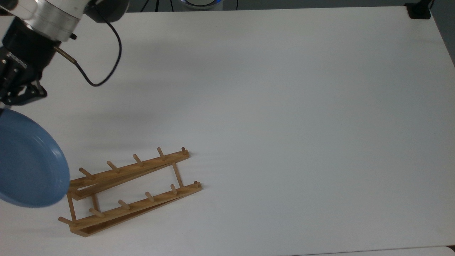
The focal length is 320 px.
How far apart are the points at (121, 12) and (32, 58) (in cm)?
19.7
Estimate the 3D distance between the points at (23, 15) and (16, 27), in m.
0.029
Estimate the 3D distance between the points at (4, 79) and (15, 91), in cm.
2.6
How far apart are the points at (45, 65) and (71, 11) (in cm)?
10.6
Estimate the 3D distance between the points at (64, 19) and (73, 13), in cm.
1.7
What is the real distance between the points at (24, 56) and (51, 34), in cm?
5.5
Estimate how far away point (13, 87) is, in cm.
54.4
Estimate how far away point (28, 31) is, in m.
0.496
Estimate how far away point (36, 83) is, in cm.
53.4
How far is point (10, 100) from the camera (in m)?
0.531
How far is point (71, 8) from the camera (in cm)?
50.6
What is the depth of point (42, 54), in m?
0.520
